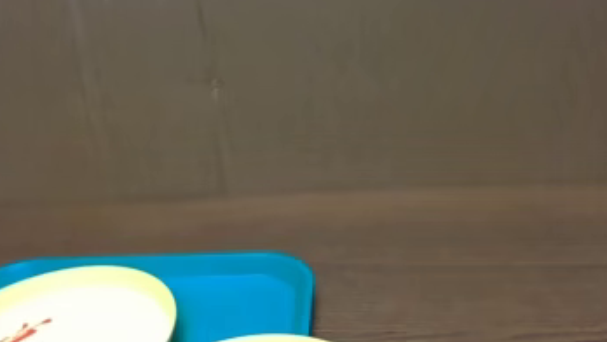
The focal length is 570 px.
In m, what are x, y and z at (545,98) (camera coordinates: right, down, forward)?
(0.242, -0.072, 0.579)

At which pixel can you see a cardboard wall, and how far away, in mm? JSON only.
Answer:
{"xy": [436, 39], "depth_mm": 571}

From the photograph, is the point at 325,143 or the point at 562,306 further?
the point at 325,143

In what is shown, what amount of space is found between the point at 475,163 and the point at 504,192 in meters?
0.044

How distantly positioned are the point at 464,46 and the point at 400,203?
168 millimetres

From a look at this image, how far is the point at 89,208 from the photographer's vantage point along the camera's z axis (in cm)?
65.0

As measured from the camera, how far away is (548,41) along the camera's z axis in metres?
0.560

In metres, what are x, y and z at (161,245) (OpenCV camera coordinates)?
(-0.140, 0.073, 0.550)

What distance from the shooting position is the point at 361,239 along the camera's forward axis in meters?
0.523

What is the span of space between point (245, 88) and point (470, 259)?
0.956 ft

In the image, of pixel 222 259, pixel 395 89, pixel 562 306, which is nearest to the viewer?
pixel 562 306

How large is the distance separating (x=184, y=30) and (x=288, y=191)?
0.674ft

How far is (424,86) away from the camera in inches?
23.14

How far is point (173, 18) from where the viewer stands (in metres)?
0.592

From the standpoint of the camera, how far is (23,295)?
1.480 feet

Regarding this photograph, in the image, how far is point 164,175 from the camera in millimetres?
654

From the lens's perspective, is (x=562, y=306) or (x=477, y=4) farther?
(x=477, y=4)

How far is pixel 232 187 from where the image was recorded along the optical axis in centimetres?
65.0
